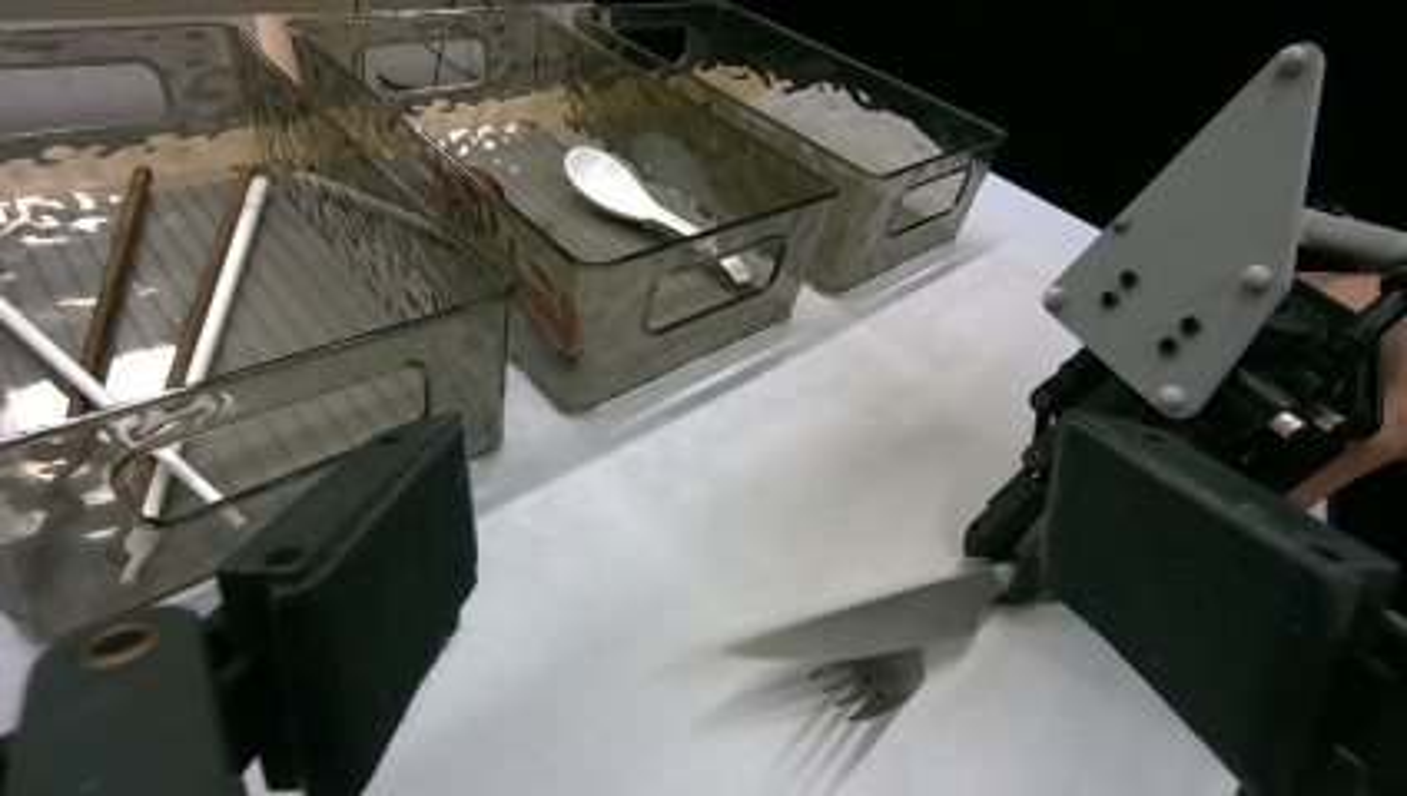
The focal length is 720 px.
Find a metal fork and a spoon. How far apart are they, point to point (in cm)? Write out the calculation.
Metal fork: pixel (877, 681), depth ≈ 24.3 cm
Spoon: pixel (598, 174), depth ≈ 42.8 cm
Offset across the image ≈ 26.0 cm
Depth offset = 42.8 - 24.3 = 18.5 cm
Straight-line distance = √(offset across the image² + depth offset²) = √(26.0² + 18.5²) = 31.9 cm
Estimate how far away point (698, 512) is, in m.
0.283
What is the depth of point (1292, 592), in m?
0.061
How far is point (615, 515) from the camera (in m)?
0.273
